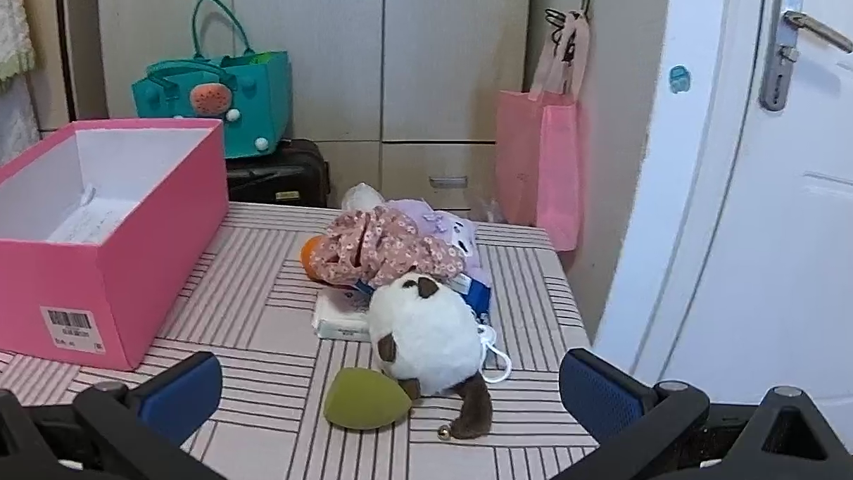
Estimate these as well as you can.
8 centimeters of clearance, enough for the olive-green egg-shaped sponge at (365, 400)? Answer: yes
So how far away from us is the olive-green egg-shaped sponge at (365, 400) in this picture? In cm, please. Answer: Roughly 32.2 centimeters from the viewpoint.
